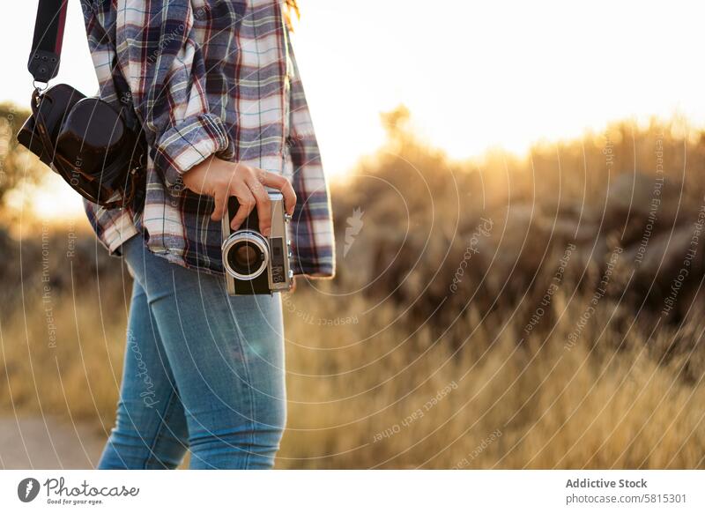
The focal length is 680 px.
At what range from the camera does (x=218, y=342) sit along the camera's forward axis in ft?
3.56

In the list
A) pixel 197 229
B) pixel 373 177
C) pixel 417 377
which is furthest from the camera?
pixel 373 177

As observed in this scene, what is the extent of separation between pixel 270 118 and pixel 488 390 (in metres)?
1.58

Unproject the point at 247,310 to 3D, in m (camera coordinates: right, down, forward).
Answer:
(-0.17, 0.09, 1.10)

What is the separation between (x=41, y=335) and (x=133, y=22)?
2.64 m

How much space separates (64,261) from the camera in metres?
4.02

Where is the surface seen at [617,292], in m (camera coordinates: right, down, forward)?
(0.96, 0.13, 2.44)

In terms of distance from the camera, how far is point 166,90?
1.02 m

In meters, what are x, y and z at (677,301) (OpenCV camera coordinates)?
(1.13, 0.16, 2.34)

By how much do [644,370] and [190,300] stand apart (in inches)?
67.0

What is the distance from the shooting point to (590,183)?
271 cm

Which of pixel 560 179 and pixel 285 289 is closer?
pixel 285 289

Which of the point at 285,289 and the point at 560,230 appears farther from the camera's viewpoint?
the point at 560,230

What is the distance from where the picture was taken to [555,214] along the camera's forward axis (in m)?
2.67

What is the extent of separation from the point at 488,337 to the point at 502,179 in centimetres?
68

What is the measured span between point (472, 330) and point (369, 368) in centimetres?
43

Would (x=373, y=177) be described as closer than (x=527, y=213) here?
No

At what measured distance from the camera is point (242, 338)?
1095 millimetres

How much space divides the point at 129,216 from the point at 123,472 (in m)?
0.56

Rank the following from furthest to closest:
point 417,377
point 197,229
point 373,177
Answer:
point 373,177
point 417,377
point 197,229

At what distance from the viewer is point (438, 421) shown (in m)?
2.33

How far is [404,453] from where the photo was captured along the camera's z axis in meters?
2.26

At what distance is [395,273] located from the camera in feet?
9.46
